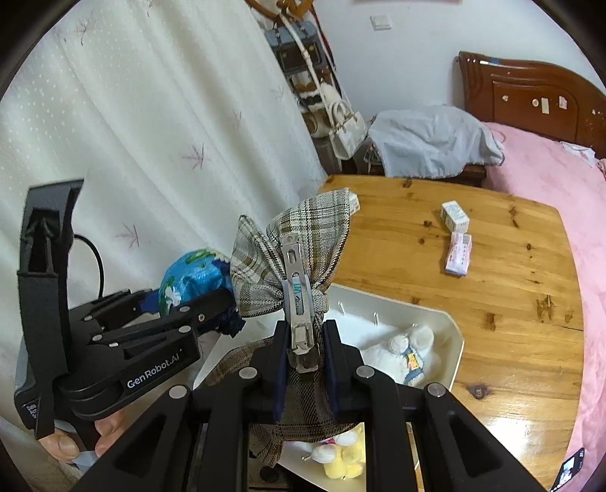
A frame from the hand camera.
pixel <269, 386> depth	7.0cm.
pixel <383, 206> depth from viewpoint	48.3cm.
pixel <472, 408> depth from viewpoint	20.0cm.
